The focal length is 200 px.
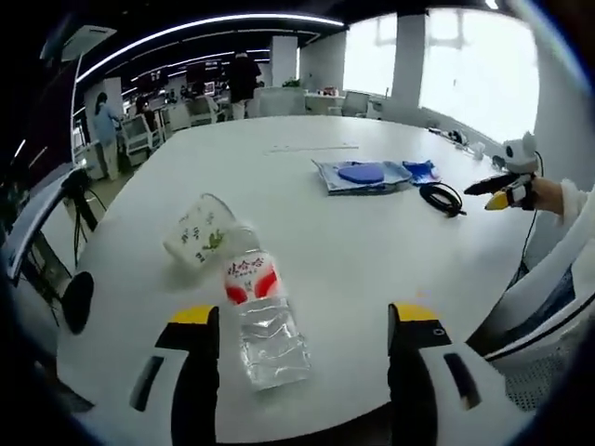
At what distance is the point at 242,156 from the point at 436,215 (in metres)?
0.488

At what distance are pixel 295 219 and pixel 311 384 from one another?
22.4cm

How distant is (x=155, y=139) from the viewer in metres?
2.035

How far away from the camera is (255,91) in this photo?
1394 mm

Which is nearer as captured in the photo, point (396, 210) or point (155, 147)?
point (396, 210)

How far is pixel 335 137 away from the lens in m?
0.668

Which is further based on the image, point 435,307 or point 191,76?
point 191,76

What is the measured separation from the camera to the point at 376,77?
2.795 meters

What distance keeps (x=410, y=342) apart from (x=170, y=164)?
0.638 metres

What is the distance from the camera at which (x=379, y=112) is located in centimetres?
275.3

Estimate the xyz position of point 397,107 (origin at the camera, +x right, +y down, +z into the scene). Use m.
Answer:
(1.505, -1.823, 2.511)

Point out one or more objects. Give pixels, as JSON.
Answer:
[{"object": "water bottle", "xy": [262, 316]}]

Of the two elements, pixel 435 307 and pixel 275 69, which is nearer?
pixel 435 307

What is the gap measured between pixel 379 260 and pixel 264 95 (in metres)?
1.721

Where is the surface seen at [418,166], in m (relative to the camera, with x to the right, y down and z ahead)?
(0.302, -0.142, 0.438)

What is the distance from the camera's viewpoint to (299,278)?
216 millimetres

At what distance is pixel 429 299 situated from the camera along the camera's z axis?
0.622ft

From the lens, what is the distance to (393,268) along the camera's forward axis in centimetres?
23.0
